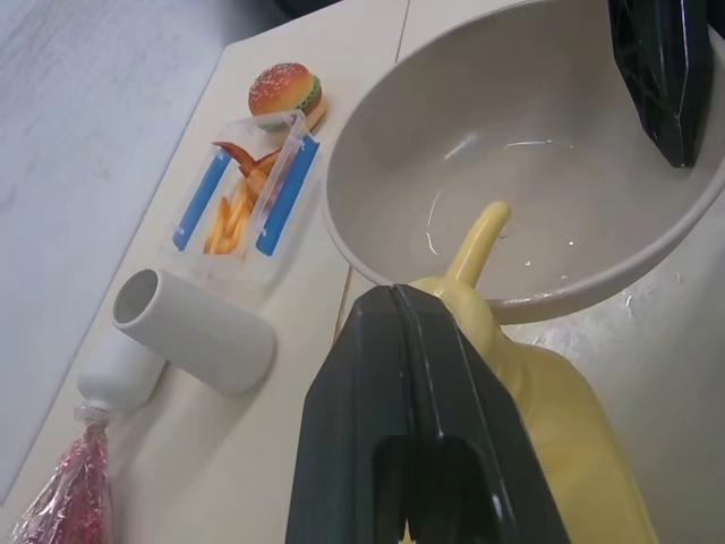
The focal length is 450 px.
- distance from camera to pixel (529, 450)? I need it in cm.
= 5.8
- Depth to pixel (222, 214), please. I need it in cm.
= 53.3
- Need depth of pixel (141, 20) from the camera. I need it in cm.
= 73.8
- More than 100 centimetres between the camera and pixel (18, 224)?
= no
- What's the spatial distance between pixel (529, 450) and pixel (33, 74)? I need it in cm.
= 77.6
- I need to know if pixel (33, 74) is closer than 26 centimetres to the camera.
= no
